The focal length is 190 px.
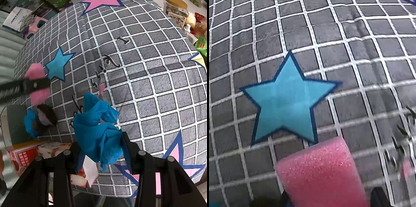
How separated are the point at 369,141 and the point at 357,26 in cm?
17.3

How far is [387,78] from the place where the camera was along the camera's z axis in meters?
0.23

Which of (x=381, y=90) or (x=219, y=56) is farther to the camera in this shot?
(x=219, y=56)

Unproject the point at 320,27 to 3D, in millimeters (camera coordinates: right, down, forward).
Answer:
(10, -118, 268)

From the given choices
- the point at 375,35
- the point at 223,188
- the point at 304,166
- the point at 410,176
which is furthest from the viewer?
the point at 375,35

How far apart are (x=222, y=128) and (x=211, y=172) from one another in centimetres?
6.4

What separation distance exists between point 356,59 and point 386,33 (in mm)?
71

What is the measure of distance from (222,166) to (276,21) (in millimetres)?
234

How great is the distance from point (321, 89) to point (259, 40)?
132 millimetres

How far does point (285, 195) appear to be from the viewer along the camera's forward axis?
3.78 inches

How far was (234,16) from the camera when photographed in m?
0.30

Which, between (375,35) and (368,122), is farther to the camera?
(375,35)

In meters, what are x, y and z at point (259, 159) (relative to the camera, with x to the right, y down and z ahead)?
(-0.068, 0.068, 0.221)

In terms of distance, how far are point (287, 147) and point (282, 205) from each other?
13.5cm

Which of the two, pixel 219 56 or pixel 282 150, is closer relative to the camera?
pixel 282 150

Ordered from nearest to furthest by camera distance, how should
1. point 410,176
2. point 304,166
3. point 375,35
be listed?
point 304,166
point 410,176
point 375,35

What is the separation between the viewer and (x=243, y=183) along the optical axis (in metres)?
0.21

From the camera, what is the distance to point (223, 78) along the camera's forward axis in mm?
262

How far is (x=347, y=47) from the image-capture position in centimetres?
25.3

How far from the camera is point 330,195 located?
94mm

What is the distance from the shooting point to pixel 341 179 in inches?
3.77

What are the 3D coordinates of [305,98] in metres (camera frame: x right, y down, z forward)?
(-0.009, -0.007, 0.238)

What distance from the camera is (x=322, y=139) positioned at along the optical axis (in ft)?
0.72
